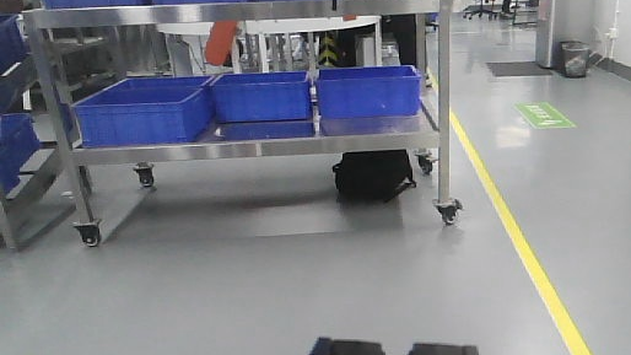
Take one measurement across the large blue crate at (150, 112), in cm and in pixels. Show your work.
Real size: about 50.7 cm
Endpoints: (78, 116), (213, 110)
Size in the image = sqrt((213 - 78)^2 + (116 - 110)^2) = 135 px
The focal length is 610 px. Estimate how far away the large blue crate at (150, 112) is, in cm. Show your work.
Depth = focal length * real size / size in the image = 610 * 50.7 / 135 = 229.1 cm
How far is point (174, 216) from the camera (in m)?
2.577
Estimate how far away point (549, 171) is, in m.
3.007
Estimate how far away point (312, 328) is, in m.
1.787
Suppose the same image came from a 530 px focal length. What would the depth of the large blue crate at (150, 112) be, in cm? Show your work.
Depth = focal length * real size / size in the image = 530 * 50.7 / 135 = 199.0 cm
